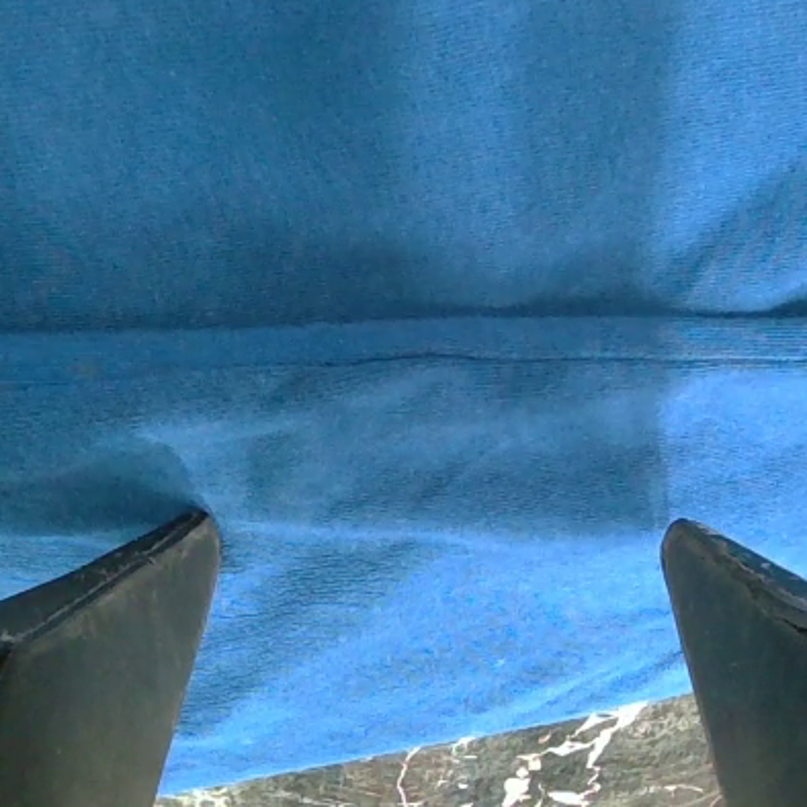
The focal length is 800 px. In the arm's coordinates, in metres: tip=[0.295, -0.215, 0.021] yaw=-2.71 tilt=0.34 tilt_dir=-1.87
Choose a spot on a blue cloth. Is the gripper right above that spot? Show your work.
Blue cloth: at (468, 261)
Going straight down, the gripper lands at: (435, 536)
Error right in the picture ~ 0.006 m
Error up in the picture ~ 0.052 m
Picture right, in the arm's axes = (cos(yaw), sin(yaw)) = (cos(-2.71), sin(-2.71)) = (-0.908, -0.418)
Picture up, in the arm's axes = (-sin(yaw), cos(yaw)) = (0.418, -0.908)
Move = error right * picture right + error up * picture up = 0.006 * (-0.908, -0.418) + 0.052 * (0.418, -0.908) = (0.016, -0.050) m
New position = tip + move = (0.295, -0.215) + (0.016, -0.050) = (0.311, -0.265) m
Distance to move = sqrt(0.016**2 + (-0.050)**2) = 0.052 m
Lined up (within 0.02 m)? 0.052 >= 0.02, so no
